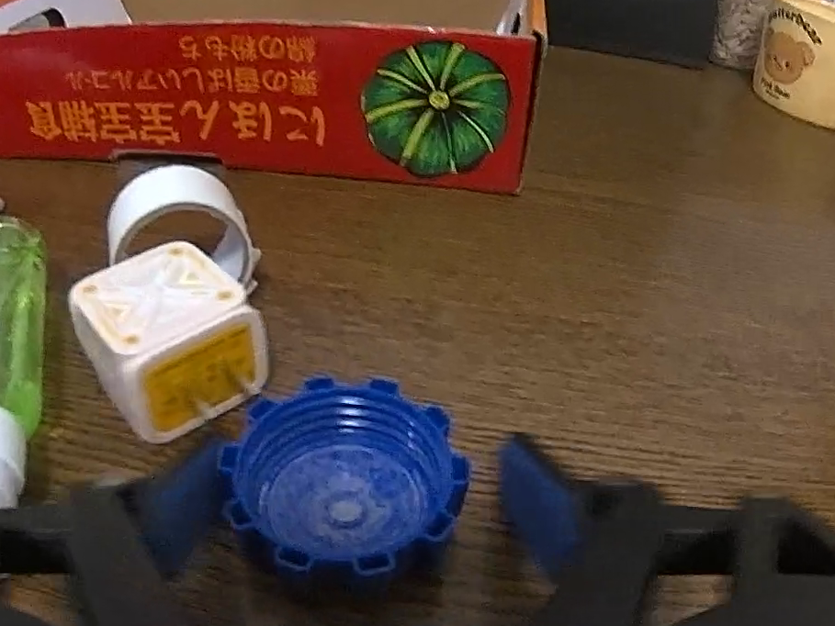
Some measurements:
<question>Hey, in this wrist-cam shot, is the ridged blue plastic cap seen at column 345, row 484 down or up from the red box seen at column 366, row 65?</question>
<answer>down</answer>
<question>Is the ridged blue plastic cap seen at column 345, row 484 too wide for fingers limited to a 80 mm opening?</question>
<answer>nope</answer>
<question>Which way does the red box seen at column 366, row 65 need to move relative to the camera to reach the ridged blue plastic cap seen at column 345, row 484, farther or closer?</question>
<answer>closer</answer>
